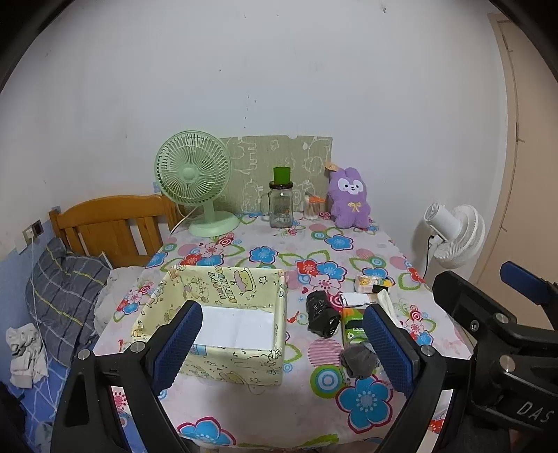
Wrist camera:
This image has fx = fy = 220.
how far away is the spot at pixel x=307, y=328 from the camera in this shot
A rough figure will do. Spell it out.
Three hundred forty-seven millimetres
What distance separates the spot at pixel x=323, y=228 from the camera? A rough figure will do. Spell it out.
Six hundred eighty millimetres
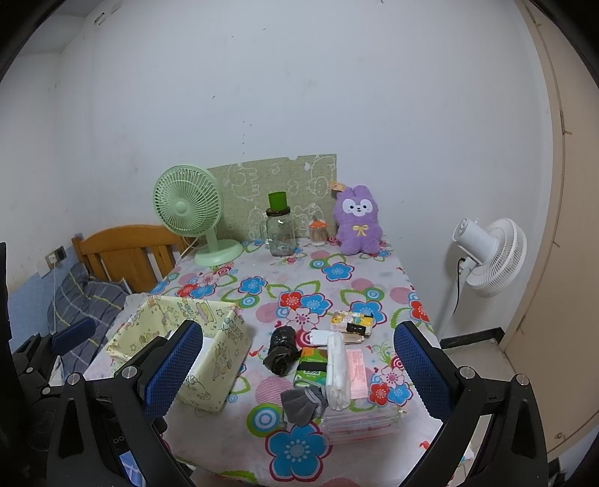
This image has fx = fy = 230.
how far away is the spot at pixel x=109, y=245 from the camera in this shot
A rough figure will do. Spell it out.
Eight hundred ninety-four millimetres
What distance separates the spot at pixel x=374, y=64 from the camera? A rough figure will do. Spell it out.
Five hundred sixteen millimetres
